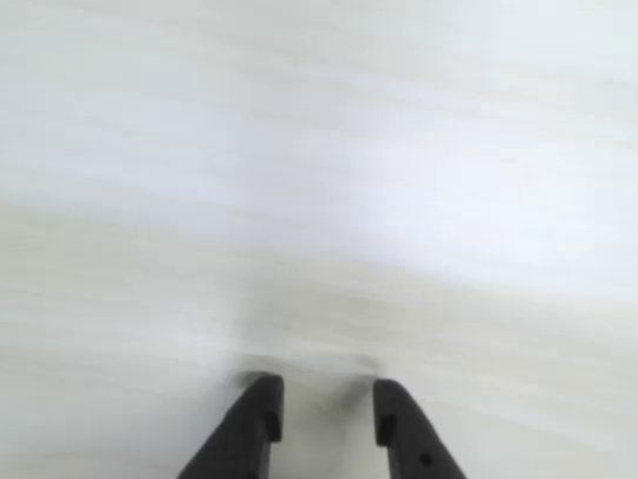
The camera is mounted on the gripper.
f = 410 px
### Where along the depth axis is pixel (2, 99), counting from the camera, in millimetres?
128 mm

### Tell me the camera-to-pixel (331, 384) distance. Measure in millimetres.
133 mm

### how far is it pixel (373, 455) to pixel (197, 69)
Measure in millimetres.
139 mm

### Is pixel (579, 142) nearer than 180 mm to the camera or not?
yes

